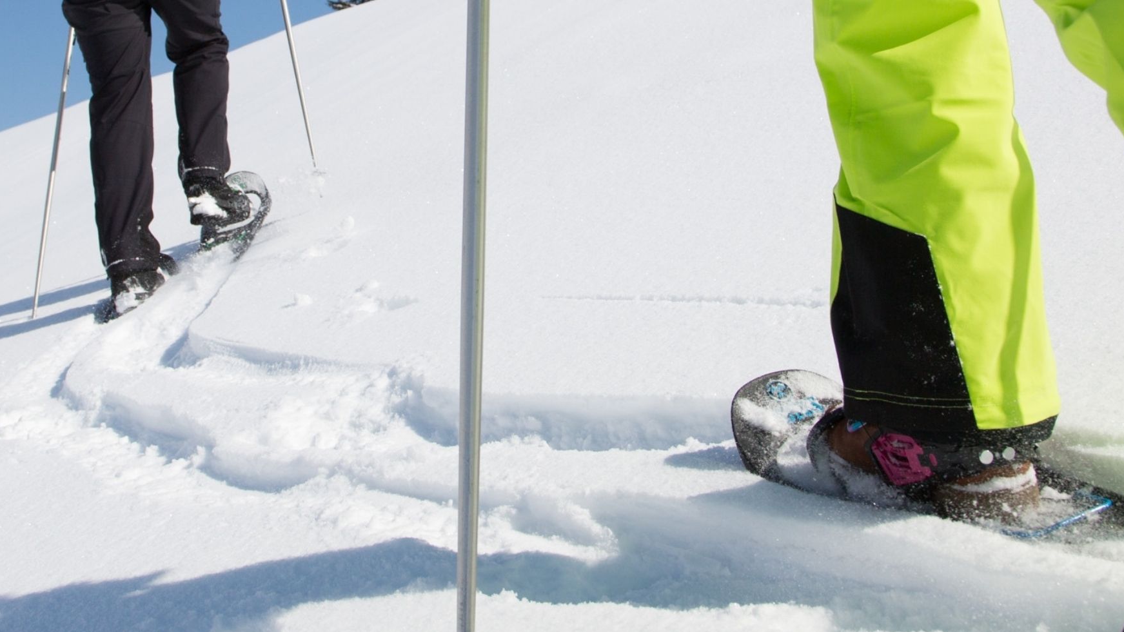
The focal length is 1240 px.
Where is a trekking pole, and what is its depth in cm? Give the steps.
Position in the image: (51, 169)
Endpoints: (32, 316), (73, 28)
Size in the image = √((73 - 32)² + (316 - 28)²) = 291 px
True size ≈ 83.4 cm
Distance from the camera = focal length · true size / size in the image = 1240 · 83.4 / 291 = 355.4 cm
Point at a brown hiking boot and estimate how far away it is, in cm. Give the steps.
Position in the image: (941, 495)
Endpoints: (823, 437), (1037, 505)
Size in the image = √((1037 - 823)² + (505 - 437)²) = 225 px
True size ≈ 23.9 cm
Distance from the camera = focal length · true size / size in the image = 1240 · 23.9 / 225 = 131.7 cm
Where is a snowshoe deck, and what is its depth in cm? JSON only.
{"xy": [815, 395], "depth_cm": 153.1}
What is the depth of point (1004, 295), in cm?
123.5
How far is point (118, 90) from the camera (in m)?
2.97
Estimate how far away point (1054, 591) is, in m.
1.21
